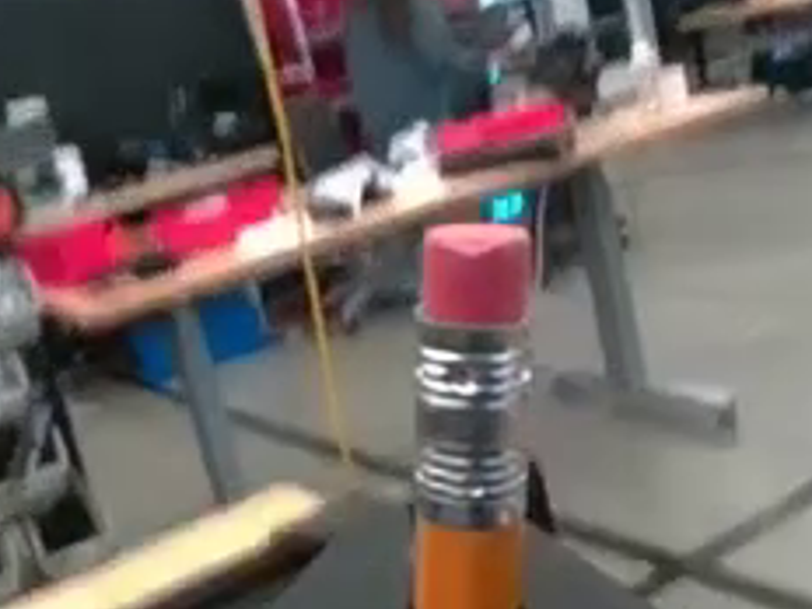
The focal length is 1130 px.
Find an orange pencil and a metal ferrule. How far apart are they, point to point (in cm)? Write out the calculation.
Orange pencil: pixel (470, 474), depth ≈ 7.7 cm
Metal ferrule: pixel (470, 372), depth ≈ 7.6 cm
Gap across the image ≈ 0.7 cm
Depth gap = 7.7 - 7.6 = 0.1 cm
Total distance = √(gap across the image² + depth gap²) = √(0.7² + 0.1²) = 0.7 cm
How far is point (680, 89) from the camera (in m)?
2.783
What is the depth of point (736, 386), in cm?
295.3
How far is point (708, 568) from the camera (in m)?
2.135
